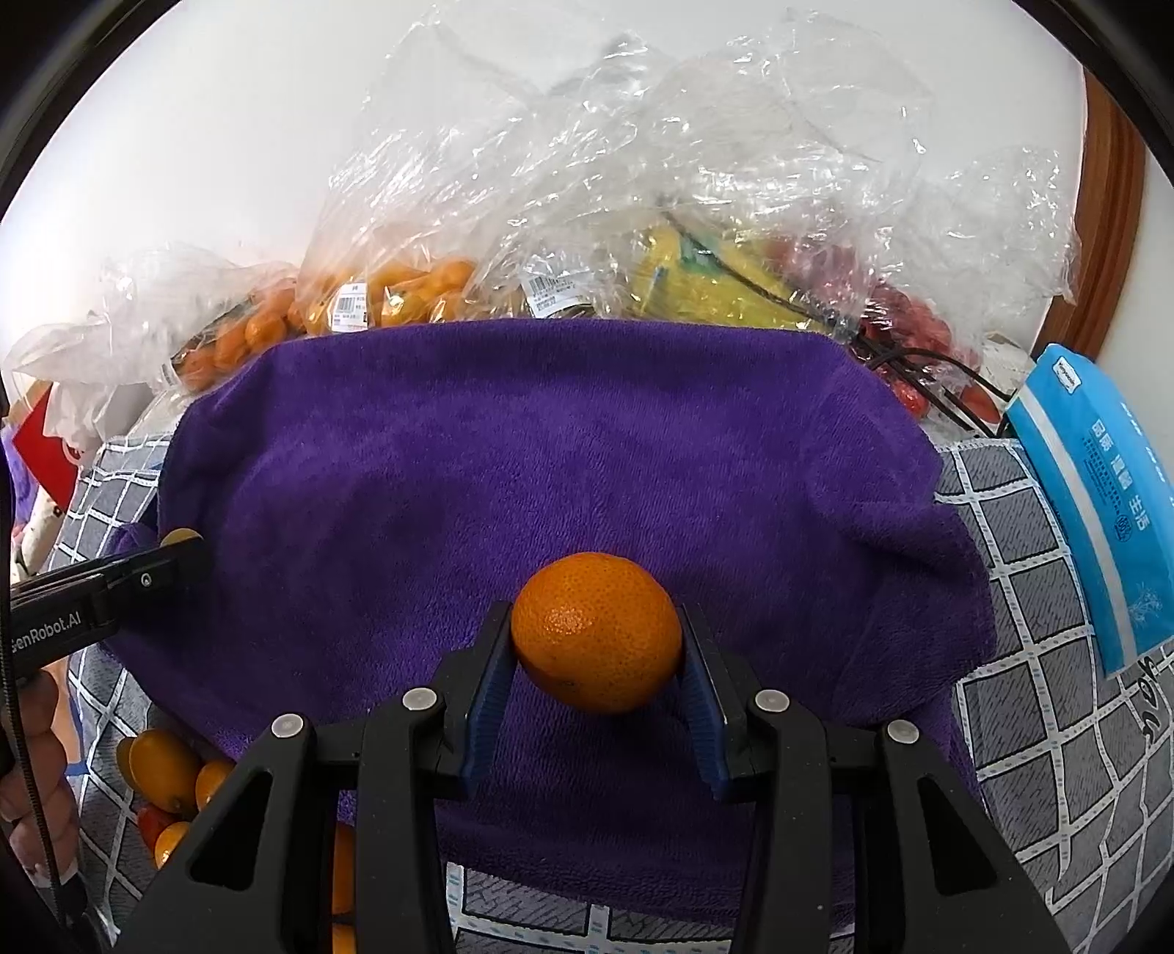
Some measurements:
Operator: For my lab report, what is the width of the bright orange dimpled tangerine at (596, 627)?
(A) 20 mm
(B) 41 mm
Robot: (B) 41 mm
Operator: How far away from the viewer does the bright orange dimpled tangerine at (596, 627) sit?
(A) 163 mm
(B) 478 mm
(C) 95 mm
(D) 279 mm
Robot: (C) 95 mm
